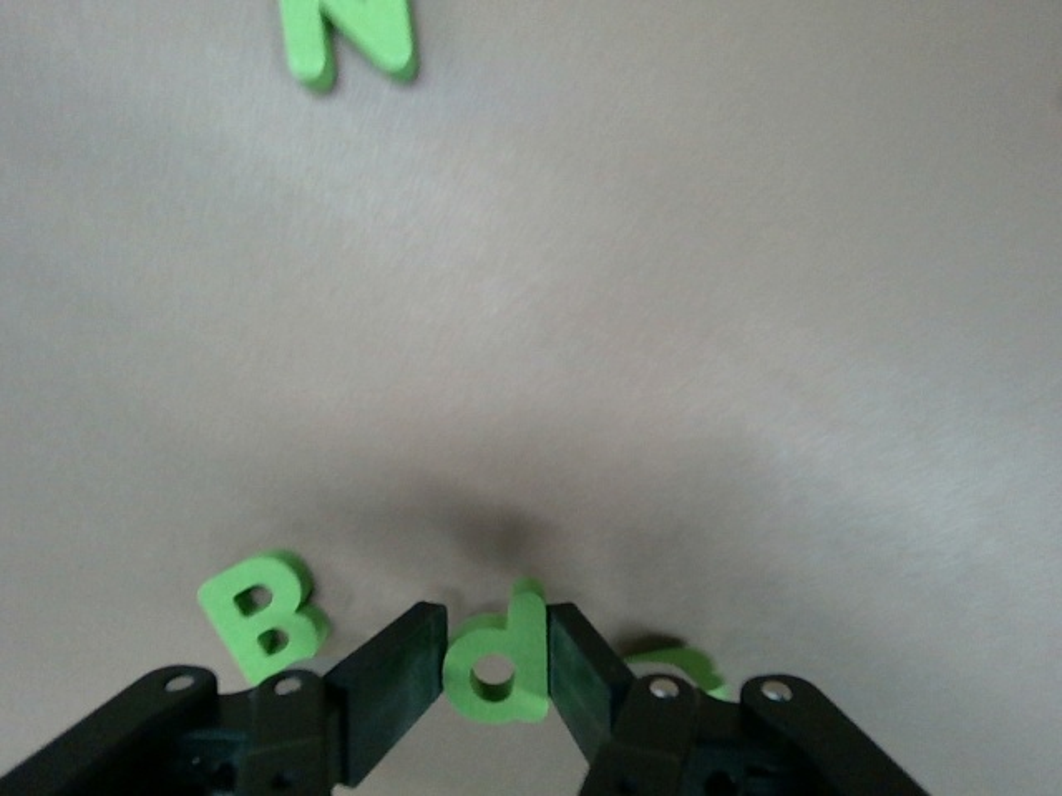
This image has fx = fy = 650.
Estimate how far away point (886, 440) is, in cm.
17.2
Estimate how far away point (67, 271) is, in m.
0.159
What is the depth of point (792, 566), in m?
0.175
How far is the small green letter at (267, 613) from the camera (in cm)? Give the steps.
Physical size ≈ 2.4 cm
Opposite edges: (221, 637), (310, 592)
Apparent size = √((310 − 221)² + (637 − 592)²) = 100 px
Distance from the camera = focal length × physical size ÷ apparent size = 650 × 2.4 ÷ 100 = 15.6 cm
